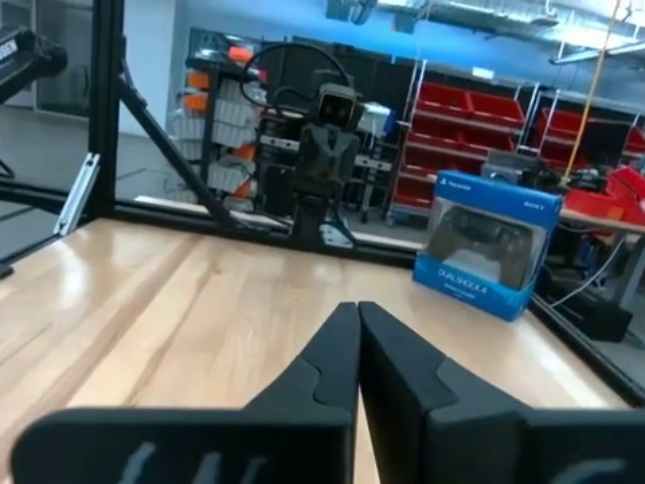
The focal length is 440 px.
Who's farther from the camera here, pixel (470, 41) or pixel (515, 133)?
Pixel (470, 41)

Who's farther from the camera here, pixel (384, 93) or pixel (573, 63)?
Pixel (573, 63)

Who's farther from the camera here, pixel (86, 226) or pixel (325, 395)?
Pixel (86, 226)

